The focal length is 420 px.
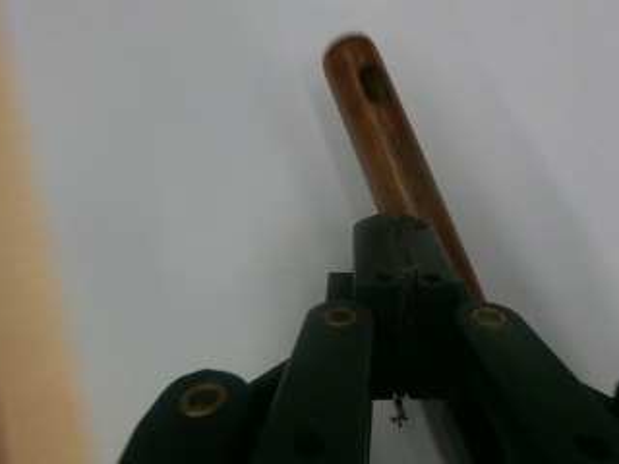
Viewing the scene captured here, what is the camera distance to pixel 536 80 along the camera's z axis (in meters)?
0.14

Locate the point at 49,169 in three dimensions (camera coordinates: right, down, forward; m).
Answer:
(-0.078, -0.019, 0.134)

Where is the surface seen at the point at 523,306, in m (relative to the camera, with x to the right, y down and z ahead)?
(0.062, 0.021, 0.116)

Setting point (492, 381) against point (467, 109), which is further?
point (467, 109)

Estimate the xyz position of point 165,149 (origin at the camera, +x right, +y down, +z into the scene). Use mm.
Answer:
(-44, -25, 134)

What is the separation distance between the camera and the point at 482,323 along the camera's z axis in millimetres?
67

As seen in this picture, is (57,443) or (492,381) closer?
(492,381)

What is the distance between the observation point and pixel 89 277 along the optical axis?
0.12 meters

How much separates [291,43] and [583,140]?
10.4 centimetres

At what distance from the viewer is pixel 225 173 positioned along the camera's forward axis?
131 millimetres

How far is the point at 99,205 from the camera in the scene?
130 mm

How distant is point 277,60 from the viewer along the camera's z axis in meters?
0.14

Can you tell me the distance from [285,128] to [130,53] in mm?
60

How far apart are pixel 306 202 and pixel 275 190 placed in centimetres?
1.0

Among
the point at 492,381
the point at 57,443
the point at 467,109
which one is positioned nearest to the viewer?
the point at 492,381

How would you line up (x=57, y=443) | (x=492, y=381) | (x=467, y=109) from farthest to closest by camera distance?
(x=467, y=109) > (x=57, y=443) > (x=492, y=381)

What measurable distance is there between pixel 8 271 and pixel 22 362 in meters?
0.03

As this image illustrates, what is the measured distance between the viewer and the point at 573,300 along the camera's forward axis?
0.12 meters

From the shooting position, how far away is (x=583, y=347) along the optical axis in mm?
112

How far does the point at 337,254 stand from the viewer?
0.12 m

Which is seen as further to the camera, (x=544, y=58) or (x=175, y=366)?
(x=544, y=58)

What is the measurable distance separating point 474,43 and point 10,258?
0.16m

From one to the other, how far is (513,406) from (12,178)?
146 mm
